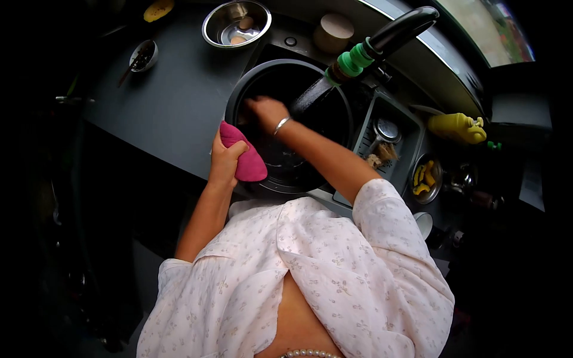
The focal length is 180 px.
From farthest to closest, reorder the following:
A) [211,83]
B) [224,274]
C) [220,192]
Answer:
[211,83] → [220,192] → [224,274]

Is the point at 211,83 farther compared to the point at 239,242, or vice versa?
the point at 211,83

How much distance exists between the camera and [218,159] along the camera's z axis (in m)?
0.32

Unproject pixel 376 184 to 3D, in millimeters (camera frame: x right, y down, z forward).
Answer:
(152, 13, 258)

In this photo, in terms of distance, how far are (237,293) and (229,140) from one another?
0.27m

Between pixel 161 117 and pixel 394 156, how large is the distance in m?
0.82

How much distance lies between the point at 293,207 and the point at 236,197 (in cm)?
35.6

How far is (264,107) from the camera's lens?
1.275 feet

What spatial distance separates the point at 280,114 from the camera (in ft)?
1.30

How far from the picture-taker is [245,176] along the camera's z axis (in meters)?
0.35

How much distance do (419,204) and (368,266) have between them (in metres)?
0.53

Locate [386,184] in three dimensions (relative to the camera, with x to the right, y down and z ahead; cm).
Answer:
(16.9, 1.3, 25.3)

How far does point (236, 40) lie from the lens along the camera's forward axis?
0.43 m

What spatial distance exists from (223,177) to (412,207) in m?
0.62

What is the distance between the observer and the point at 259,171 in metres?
0.36

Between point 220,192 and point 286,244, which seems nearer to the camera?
point 286,244

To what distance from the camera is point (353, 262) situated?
174 millimetres

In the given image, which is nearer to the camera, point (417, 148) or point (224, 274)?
point (224, 274)

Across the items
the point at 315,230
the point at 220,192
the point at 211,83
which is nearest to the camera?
the point at 315,230

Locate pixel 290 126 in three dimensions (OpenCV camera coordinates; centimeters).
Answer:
(2.7, -10.7, 38.4)

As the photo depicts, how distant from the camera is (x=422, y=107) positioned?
0.46 metres

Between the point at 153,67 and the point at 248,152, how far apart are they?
54.4 centimetres

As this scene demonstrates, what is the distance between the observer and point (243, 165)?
1.114ft
